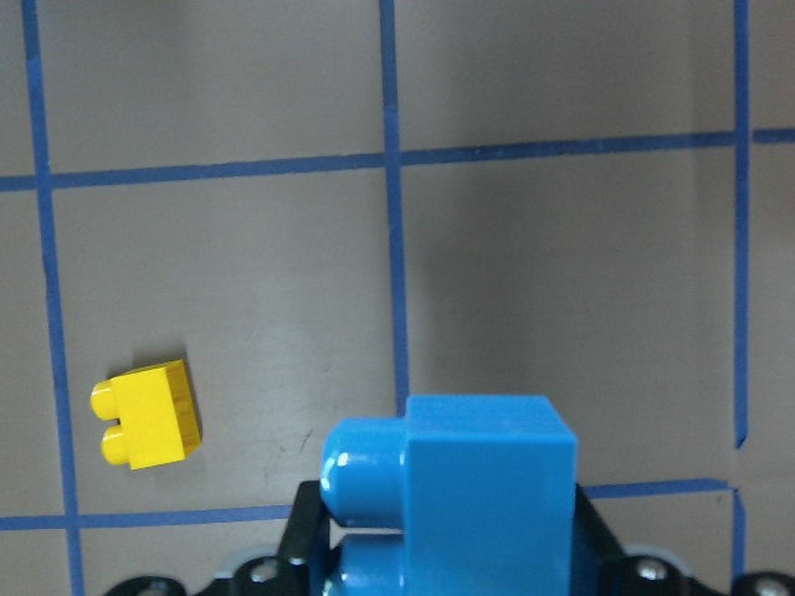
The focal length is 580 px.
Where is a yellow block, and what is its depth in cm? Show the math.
Pixel: (150, 400)
Endpoints: (135, 370), (156, 465)
Span in the image = √((156 − 135)² + (465 − 370)²) = 97 px
Physical span ≈ 6.4 cm
Distance from the camera = focal length × physical span / span in the image = 580 × 6.4 / 97 = 38.3 cm
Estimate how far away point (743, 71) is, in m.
0.391
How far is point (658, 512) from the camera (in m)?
0.415
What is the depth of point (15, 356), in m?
0.404
